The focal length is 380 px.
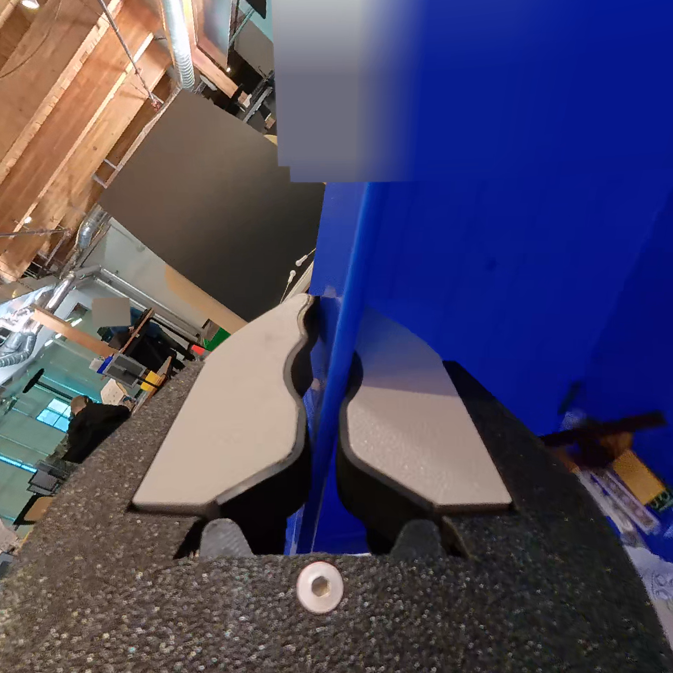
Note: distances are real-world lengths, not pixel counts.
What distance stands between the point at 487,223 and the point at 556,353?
0.097 metres

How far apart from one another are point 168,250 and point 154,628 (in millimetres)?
733

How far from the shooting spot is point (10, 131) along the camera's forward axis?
3.498 m

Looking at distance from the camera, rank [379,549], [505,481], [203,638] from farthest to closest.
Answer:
[379,549] → [505,481] → [203,638]

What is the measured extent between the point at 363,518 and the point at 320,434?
0.029 m

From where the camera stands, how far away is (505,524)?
0.204ft

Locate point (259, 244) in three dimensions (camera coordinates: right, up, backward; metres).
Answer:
(-0.141, 0.167, -0.690)

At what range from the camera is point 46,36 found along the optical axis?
336.5 cm

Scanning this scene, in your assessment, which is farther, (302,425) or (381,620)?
(302,425)

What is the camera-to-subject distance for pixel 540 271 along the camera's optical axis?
20.9 cm

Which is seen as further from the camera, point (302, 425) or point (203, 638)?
point (302, 425)

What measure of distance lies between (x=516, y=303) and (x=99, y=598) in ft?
0.705

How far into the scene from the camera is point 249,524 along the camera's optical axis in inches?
2.74

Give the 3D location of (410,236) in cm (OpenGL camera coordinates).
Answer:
(3.5, 4.8, -18.4)

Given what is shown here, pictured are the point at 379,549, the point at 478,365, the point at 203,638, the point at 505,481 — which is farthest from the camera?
the point at 478,365

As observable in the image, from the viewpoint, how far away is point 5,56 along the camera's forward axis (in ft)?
10.775

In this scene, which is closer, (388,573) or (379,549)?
(388,573)

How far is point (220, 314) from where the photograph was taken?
2.293 feet

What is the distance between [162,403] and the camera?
0.267 ft

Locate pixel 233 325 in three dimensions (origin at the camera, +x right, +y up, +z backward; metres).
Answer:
(-0.191, 0.020, -0.704)

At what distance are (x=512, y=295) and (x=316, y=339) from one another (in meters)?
0.136

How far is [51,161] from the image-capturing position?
4629 mm

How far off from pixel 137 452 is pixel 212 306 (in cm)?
65.8
